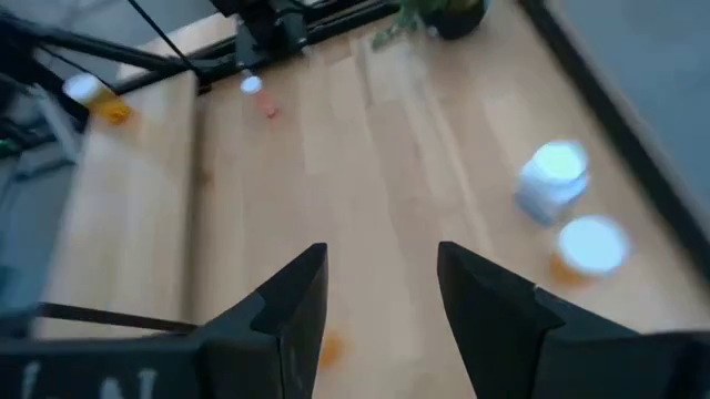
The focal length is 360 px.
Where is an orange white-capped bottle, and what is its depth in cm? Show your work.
Location: (252, 87)
Edges: (244, 78), (277, 111)
Size in pixels = sqrt((277 - 244)^2 + (111 - 78)^2) = 47 px
Physical size ≈ 6.5 cm
Distance = focal length * physical size / size in pixels = 360 * 6.5 / 47 = 49.8 cm
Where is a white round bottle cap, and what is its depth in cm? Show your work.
Location: (592, 239)
Edges: (570, 268), (614, 223)
Size in pixels = sqrt((614 - 570)^2 + (268 - 223)^2) = 63 px
Physical size ≈ 5.1 cm
Distance = focal length * physical size / size in pixels = 360 * 5.1 / 63 = 29.1 cm
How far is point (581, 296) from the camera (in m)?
0.32
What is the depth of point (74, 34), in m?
0.52
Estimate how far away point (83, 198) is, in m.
0.52
